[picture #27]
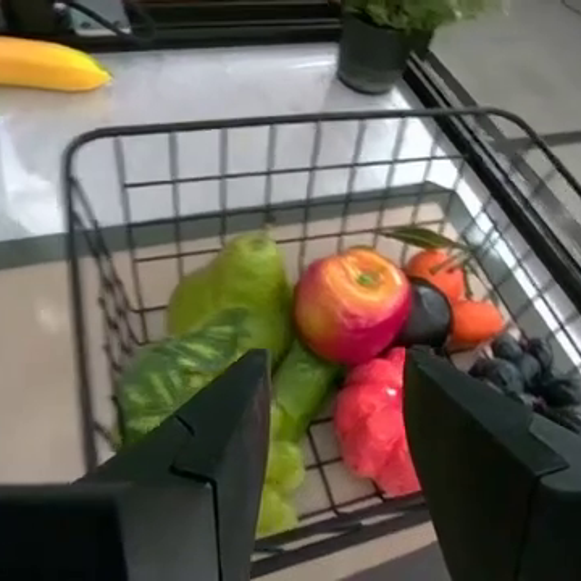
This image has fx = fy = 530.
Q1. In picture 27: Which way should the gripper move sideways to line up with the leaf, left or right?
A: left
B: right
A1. B: right

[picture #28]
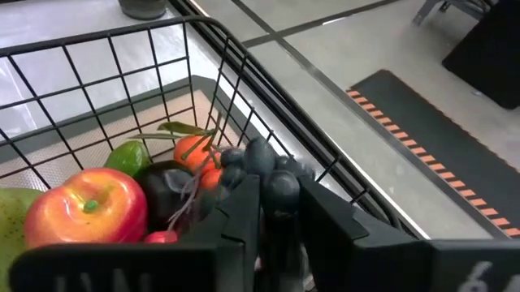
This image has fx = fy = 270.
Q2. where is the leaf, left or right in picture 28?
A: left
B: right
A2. A: left

